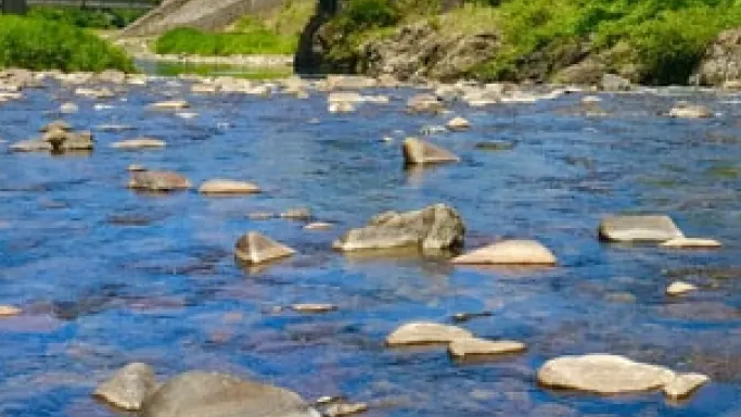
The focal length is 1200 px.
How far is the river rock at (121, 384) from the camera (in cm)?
541.0
